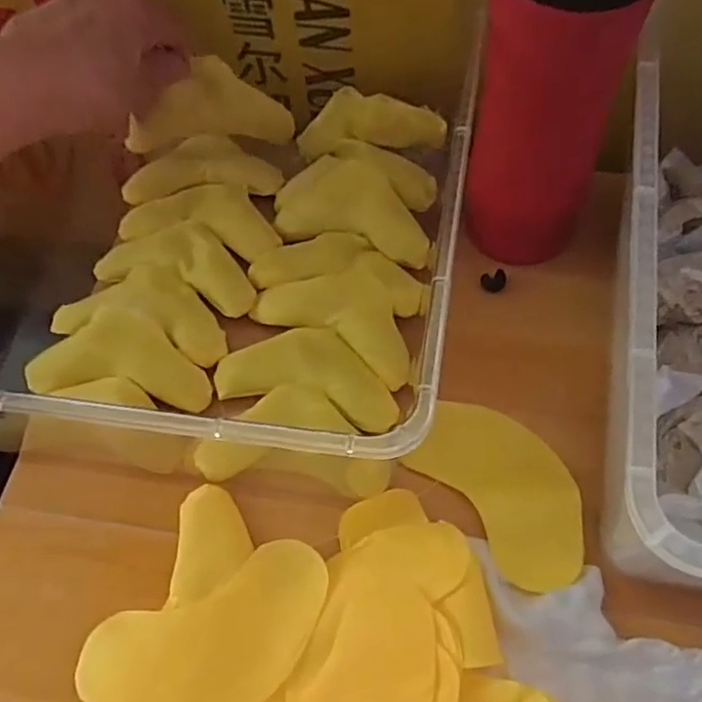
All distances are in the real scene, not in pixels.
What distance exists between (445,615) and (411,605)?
17 millimetres

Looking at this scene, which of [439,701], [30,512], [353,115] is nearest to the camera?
[439,701]

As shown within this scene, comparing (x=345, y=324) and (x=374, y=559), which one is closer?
(x=374, y=559)

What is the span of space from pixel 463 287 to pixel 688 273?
0.444 feet

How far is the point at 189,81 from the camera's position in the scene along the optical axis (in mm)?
418

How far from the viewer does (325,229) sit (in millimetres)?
416

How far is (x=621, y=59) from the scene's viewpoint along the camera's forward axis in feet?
0.982

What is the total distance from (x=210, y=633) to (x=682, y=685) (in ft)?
0.747

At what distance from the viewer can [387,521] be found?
0.326 meters

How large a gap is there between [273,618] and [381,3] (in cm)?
36.3

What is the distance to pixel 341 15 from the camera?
403 millimetres

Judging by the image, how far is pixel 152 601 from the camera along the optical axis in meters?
0.316

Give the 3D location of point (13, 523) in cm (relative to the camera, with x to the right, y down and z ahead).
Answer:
(-18.2, 9.4, 34.7)

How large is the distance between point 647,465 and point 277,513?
0.203 metres

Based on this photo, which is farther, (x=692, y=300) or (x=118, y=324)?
(x=118, y=324)

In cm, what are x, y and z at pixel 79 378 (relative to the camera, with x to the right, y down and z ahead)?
(-15.5, 1.7, 37.2)

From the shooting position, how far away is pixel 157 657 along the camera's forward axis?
0.986 feet

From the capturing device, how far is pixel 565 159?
34.5cm

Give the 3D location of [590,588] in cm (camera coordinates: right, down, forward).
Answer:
(11.7, 11.6, 29.1)

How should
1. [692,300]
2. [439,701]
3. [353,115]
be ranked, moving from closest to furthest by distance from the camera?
[439,701], [692,300], [353,115]

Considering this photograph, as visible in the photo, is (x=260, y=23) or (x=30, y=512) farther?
(x=260, y=23)

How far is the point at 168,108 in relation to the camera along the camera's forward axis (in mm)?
426

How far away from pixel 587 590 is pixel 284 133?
34.6cm
